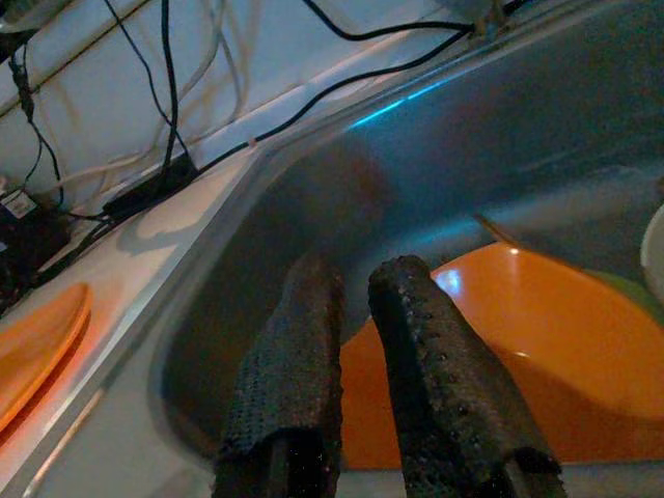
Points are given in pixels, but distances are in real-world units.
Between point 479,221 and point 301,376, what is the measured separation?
401 millimetres

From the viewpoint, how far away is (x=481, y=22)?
1.184ft

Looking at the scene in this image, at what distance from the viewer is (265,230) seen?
36.1 cm

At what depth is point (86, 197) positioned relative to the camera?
64.8 centimetres

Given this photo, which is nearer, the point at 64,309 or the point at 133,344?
the point at 133,344

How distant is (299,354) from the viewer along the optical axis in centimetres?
6.3

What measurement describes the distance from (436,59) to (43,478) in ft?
1.46

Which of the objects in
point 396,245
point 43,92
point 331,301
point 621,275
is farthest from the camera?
point 43,92

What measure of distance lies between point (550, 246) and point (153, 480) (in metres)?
0.36

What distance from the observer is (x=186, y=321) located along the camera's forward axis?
259 mm

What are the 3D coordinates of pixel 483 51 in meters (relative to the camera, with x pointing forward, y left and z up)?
(0.364, -0.136, 0.173)

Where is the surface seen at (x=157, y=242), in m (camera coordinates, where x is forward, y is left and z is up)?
(0.416, 0.178, 0.002)

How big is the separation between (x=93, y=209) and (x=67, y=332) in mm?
420

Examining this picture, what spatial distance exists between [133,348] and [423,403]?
22.4 centimetres

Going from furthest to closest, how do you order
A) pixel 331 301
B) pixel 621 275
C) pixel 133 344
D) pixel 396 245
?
1. pixel 396 245
2. pixel 621 275
3. pixel 133 344
4. pixel 331 301

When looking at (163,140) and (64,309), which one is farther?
(163,140)

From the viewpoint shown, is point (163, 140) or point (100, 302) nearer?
point (100, 302)

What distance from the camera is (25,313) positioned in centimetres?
45.2

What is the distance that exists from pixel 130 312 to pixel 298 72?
0.33 meters

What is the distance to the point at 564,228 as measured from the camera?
0.38 metres

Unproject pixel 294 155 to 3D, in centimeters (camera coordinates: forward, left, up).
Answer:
(41.6, 3.9, 9.1)

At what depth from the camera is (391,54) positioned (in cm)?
44.1

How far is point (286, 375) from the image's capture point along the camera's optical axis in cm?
6.1
